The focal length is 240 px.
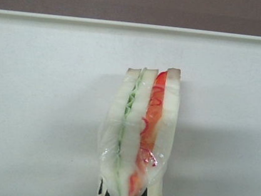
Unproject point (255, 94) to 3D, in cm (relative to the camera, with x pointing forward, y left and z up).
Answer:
(24.1, -12.7, 0.3)

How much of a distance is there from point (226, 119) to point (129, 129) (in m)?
0.136

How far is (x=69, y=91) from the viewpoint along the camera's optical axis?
9.58 inches

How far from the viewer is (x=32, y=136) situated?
0.245 m

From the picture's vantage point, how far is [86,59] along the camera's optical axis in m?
0.242

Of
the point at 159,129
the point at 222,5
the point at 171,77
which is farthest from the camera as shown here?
the point at 222,5

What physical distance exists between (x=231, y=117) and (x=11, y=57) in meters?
0.224

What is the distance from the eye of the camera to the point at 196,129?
243mm

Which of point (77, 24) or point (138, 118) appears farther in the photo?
point (77, 24)

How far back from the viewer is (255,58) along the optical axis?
0.240m

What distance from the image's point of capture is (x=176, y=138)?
0.797 feet

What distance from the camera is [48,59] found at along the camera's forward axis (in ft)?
0.796

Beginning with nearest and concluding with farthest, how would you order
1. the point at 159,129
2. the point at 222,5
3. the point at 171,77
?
the point at 159,129, the point at 171,77, the point at 222,5

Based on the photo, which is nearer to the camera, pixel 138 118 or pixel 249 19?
pixel 138 118

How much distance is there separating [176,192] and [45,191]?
5.34 inches

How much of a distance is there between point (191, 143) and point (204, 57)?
0.087m

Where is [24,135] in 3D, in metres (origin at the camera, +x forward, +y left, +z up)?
(0.245, 0.105, -0.038)

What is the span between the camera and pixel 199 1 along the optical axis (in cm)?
24.1

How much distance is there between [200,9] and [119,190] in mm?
192

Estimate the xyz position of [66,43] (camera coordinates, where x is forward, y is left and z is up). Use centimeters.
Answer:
(24.2, 6.0, 5.1)

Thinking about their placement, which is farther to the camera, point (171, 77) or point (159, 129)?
point (171, 77)

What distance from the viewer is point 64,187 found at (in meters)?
0.247

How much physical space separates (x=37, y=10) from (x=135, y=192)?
198 millimetres
